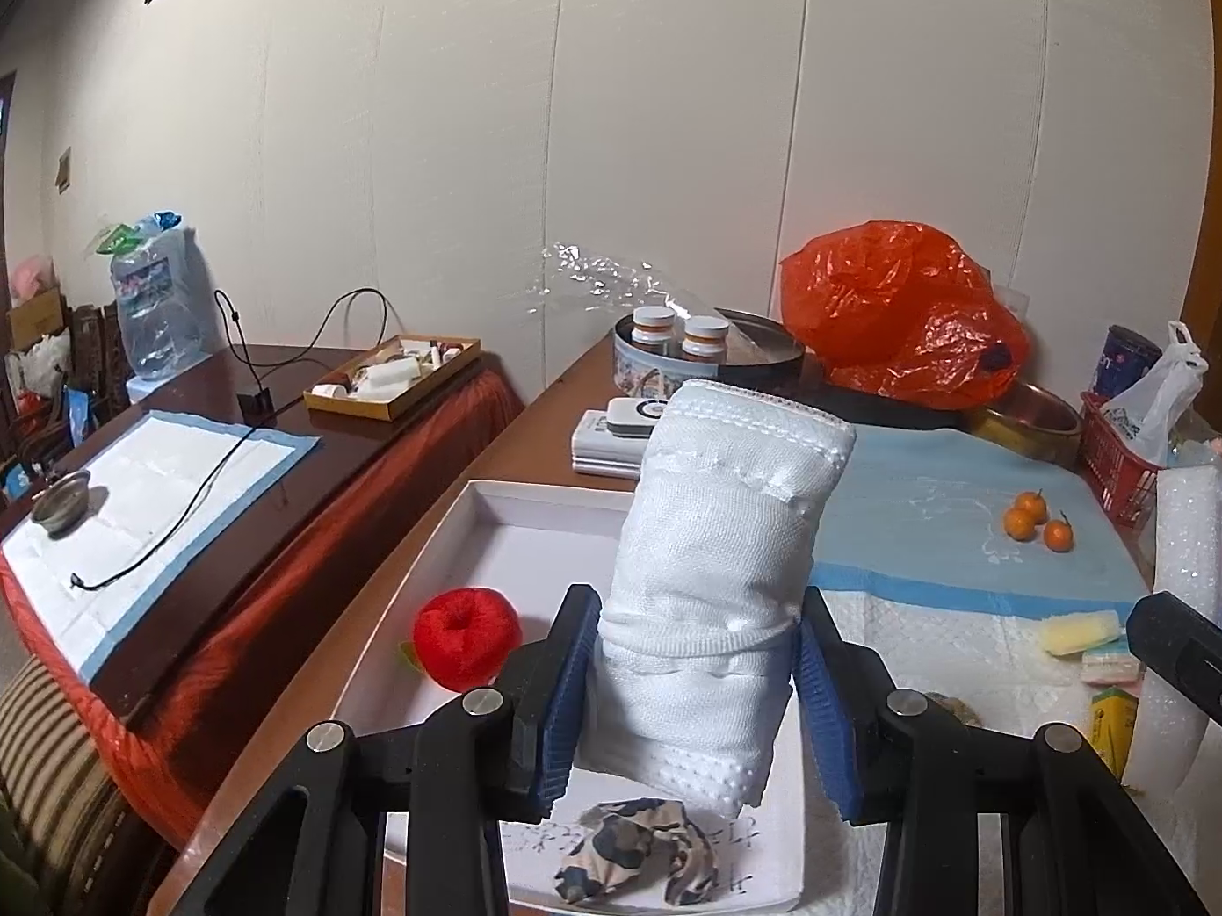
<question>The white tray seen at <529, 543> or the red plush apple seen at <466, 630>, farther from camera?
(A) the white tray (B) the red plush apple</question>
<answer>A</answer>
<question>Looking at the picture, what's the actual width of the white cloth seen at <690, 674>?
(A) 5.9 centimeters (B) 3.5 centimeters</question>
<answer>B</answer>
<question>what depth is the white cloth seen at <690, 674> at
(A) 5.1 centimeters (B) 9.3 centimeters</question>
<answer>B</answer>
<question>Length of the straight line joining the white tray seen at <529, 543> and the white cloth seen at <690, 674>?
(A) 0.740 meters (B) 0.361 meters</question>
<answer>B</answer>
